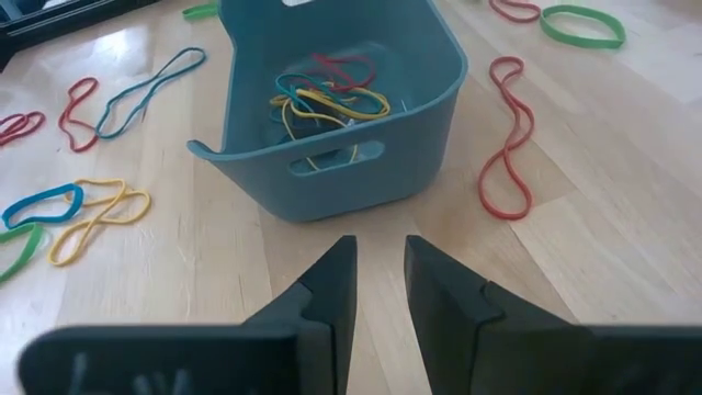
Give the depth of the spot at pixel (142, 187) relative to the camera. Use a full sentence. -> Seen from the camera, the spot at pixel (142, 187) lies at a depth of 28.4 centimeters.
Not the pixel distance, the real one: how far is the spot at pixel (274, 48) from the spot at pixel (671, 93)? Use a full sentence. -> The vector from the spot at pixel (274, 48) to the spot at pixel (671, 93) has a length of 29.6 centimeters.
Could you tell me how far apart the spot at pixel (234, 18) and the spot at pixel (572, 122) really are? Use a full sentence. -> From the spot at pixel (234, 18) to the spot at pixel (572, 122) it is 26.0 centimeters.
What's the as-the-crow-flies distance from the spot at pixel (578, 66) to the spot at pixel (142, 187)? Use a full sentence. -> The distance of the spot at pixel (578, 66) from the spot at pixel (142, 187) is about 34.9 centimeters.
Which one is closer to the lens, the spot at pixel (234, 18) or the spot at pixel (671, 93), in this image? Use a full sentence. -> For the spot at pixel (234, 18) versus the spot at pixel (671, 93), closer to the camera is the spot at pixel (671, 93).
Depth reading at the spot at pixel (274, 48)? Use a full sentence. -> The spot at pixel (274, 48) sits 31.5 centimeters from the camera.
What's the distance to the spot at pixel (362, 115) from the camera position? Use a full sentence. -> In camera coordinates, the spot at pixel (362, 115) has a depth of 25.8 centimeters.
